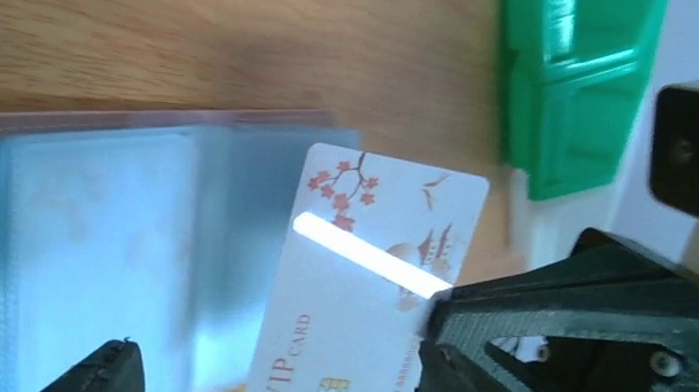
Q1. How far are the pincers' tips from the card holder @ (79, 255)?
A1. 5.7 centimetres

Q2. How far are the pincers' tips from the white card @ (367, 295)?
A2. 6.0 centimetres

